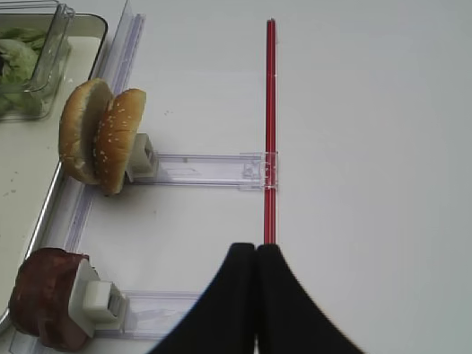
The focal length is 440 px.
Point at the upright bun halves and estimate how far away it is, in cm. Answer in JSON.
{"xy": [102, 139], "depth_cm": 33.5}
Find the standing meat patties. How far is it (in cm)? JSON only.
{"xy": [43, 310], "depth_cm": 27.5}
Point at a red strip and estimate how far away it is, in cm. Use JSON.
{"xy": [271, 117], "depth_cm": 45.0}
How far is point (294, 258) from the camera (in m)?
0.359
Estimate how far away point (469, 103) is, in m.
0.459
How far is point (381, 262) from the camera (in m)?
0.357
